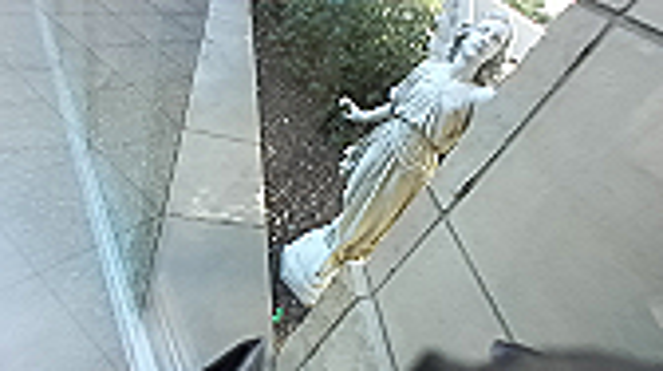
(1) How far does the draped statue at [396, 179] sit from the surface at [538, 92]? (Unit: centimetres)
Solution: 60 centimetres
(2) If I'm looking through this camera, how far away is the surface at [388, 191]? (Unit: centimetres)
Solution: 103 centimetres
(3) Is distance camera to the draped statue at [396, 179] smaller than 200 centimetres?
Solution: yes
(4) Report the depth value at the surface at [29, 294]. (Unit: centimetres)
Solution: 106 centimetres
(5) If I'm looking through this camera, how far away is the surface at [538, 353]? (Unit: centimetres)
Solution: 34 centimetres
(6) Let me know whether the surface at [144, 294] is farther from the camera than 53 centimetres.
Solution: yes
